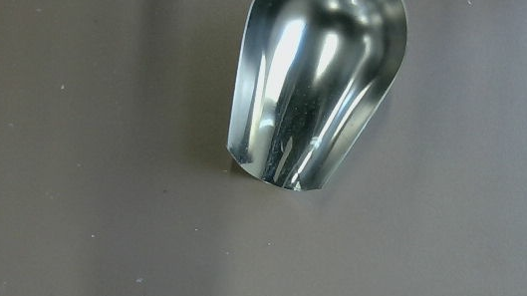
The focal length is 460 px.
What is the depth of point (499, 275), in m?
0.322
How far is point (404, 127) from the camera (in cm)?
31.7
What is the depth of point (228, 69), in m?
0.311
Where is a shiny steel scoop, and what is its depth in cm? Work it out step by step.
Position in the image: (325, 38)
Edges: (242, 45), (392, 80)
Size in pixels = √((392 − 242)² + (80 − 45)²) = 154 px
True size ≈ 9.3 cm
Distance = focal length × true size / size in pixels = 460 × 9.3 / 154 = 27.8 cm
